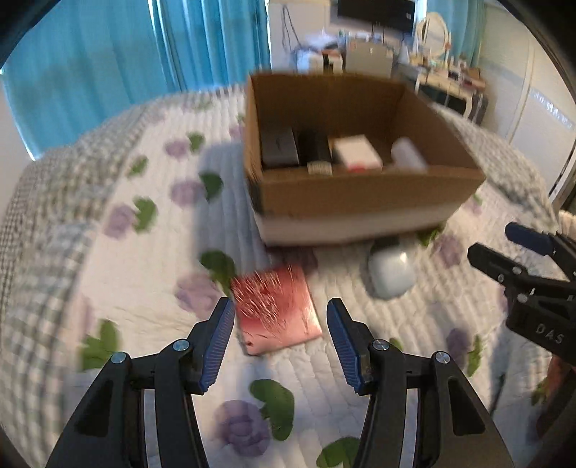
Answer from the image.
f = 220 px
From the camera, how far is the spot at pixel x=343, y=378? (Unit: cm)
It's roughly 15.3 cm from the lens.
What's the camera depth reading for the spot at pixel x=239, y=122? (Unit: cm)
It's 30.1 cm away.
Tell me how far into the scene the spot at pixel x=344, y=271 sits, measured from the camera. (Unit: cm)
It's about 21.1 cm away.
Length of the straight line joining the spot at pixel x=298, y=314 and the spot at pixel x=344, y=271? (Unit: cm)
Somewhere around 6.6 cm.
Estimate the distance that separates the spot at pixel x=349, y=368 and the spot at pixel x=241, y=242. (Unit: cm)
About 15.9 cm, straight-line.
